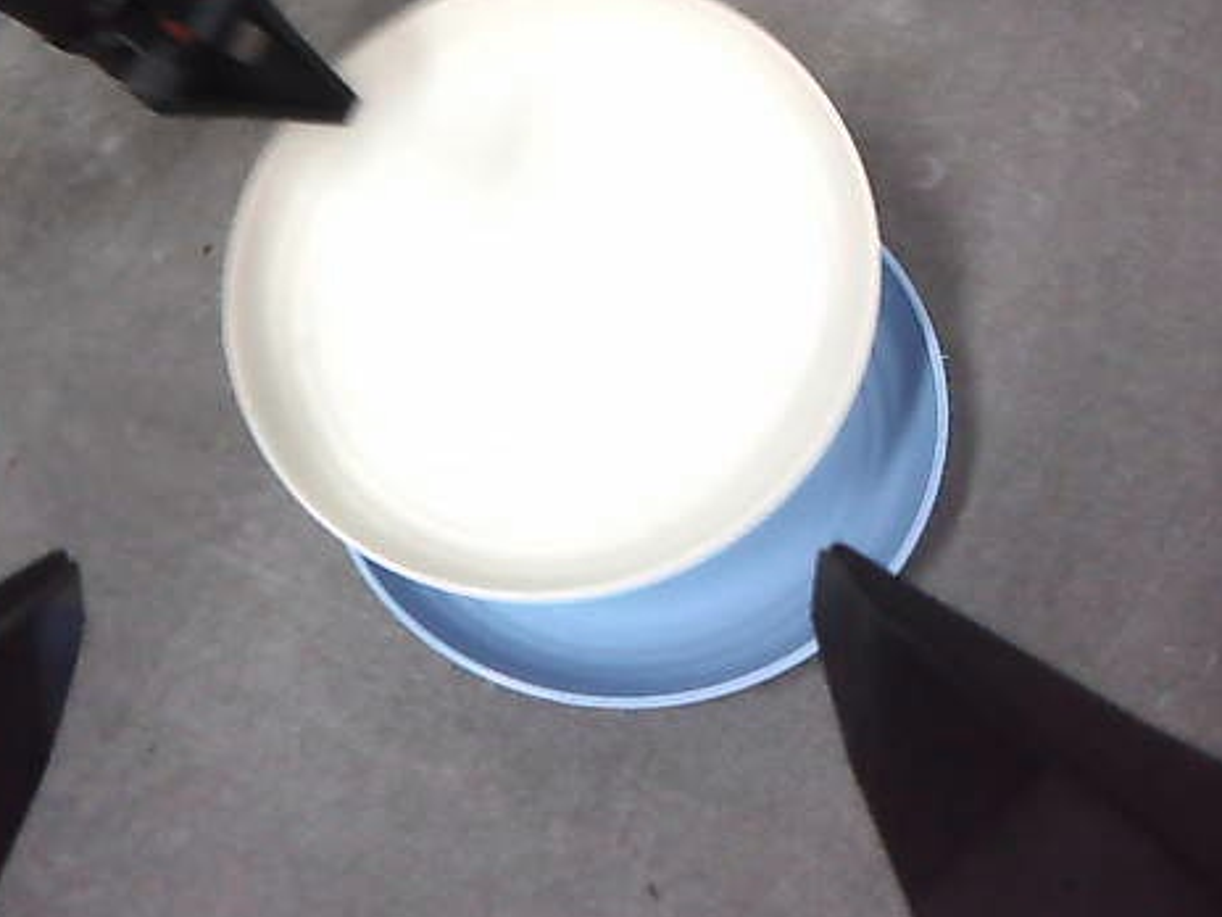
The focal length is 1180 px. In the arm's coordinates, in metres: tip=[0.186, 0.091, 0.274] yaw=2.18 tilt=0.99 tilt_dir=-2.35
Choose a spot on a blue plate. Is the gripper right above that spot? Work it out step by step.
Blue plate: at (691, 633)
Spot straight below the gripper: (689, 914)
Gap right in the image ≈ 0.010 m
Gap up in the image ≈ 0.075 m
Image right, in the arm's axes = (cos(yaw), sin(yaw)) = (cos(2.18), sin(2.18)) = (-0.572, 0.820)
Image up, in the arm's axes = (-sin(yaw), cos(yaw)) = (-0.820, -0.572)
Move = gap right × image right + gap up × image up = 0.010 × (-0.572, 0.820) + 0.075 × (-0.820, -0.572) = (-0.067, -0.035) m
Target = tip + move = (0.186, 0.091) + (-0.067, -0.035) = (0.119, 0.056) m
Distance to move = √((-0.067)² + (-0.035)²) = 0.076 m
Lined up (within 0.02 m)? 0.076 ≥ 0.02, so no
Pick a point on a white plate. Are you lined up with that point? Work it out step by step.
White plate: at (543, 272)
Spot straight below the gripper: (689, 914)
Gap right in the image ≈ -0.022 m
Gap up in the image ≈ 0.183 m
Image right, in the arm's axes = (cos(yaw), sin(yaw)) = (cos(2.18), sin(2.18)) = (-0.572, 0.820)
Image up, in the arm's axes = (-sin(yaw), cos(yaw)) = (-0.820, -0.572)
Move = gap right × image right + gap up × image up = -0.022 × (-0.572, 0.820) + 0.183 × (-0.820, -0.572) = (-0.137, -0.123) m
Target = tip + move = (0.186, 0.091) + (-0.137, -0.123) = (0.049, -0.032) m
Distance to move = √((-0.137)² + (-0.123)²) = 0.184 m
Lined up (within 0.02 m)? 0.184 ≥ 0.02, so no
